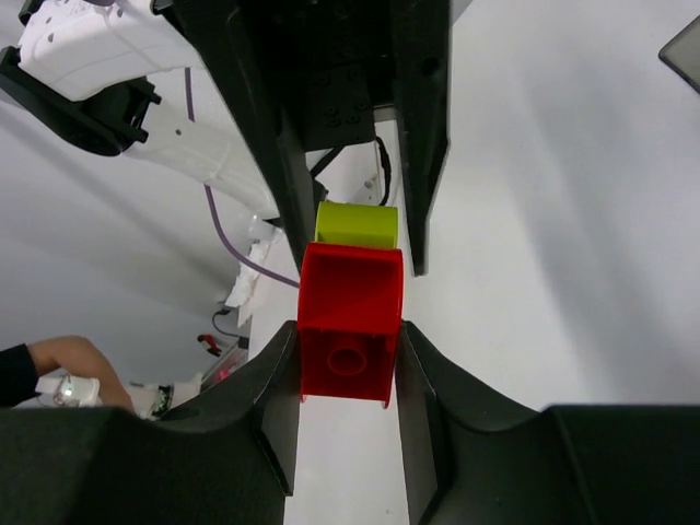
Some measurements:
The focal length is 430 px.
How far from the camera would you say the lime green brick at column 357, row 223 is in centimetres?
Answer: The depth is 16.4cm.
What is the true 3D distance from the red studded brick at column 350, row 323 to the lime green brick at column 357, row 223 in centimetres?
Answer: I get 4.6cm.
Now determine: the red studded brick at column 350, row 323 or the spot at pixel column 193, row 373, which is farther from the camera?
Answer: The spot at pixel column 193, row 373, by depth.
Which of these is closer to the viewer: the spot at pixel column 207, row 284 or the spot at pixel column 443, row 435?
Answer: That's the spot at pixel column 443, row 435.
